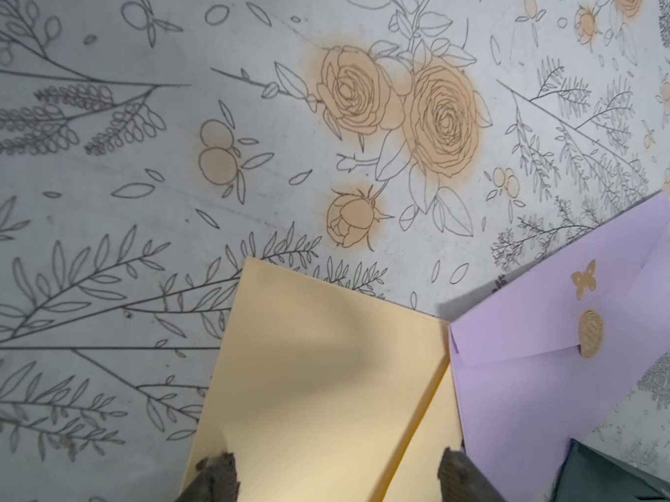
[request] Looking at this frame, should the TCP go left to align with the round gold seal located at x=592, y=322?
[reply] nope
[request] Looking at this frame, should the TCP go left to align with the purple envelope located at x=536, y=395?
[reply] nope
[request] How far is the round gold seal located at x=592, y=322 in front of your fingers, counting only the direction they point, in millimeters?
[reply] 99 mm
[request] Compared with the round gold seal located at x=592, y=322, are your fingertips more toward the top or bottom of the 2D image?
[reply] bottom
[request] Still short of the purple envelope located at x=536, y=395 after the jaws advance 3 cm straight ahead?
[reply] yep
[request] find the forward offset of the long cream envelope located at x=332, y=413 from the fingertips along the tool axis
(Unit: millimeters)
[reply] 20 mm
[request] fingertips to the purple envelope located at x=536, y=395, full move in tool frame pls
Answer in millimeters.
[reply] 104 mm to the right, 39 mm down and 65 mm forward
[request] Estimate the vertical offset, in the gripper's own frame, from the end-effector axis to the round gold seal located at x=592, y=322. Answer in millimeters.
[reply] 21 mm down
